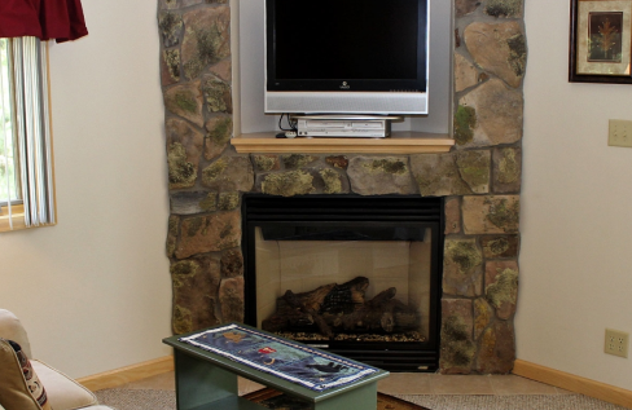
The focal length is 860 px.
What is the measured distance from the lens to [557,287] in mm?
4011

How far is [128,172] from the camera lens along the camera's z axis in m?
4.03

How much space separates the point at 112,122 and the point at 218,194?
0.61 m

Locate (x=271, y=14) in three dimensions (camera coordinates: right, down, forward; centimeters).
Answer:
(-21, -90, 406)

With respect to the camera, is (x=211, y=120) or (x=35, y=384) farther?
(x=211, y=120)

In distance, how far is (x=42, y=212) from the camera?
372 centimetres

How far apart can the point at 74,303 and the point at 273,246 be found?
3.34 feet

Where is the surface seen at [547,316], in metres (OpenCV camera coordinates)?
(1.10, 0.53, 4.07)

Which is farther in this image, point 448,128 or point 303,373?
point 448,128

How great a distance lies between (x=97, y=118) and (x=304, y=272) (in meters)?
1.30

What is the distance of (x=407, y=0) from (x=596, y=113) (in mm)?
1002

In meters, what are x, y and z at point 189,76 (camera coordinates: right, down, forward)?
(-0.59, -0.60, 4.02)

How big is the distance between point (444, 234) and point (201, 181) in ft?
3.95

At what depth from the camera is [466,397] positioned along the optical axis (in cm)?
390

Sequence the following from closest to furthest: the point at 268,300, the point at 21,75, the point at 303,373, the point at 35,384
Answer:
the point at 35,384 < the point at 303,373 < the point at 21,75 < the point at 268,300

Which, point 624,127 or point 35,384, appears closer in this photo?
point 35,384

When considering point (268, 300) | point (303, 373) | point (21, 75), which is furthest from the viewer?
point (268, 300)

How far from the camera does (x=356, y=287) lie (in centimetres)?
441

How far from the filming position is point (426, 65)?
4014mm

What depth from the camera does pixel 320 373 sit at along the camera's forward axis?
297cm

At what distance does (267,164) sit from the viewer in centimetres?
411

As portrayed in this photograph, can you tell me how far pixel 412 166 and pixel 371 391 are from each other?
4.67 ft

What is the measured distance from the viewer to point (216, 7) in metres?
3.97
